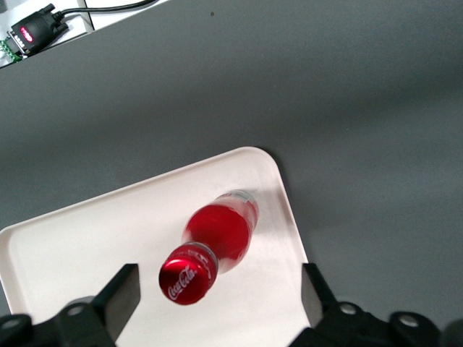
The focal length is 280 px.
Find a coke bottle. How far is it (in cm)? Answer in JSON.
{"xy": [218, 233], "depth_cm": 18.8}
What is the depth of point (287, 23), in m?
0.305
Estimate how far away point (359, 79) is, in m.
0.299
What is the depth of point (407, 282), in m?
0.302
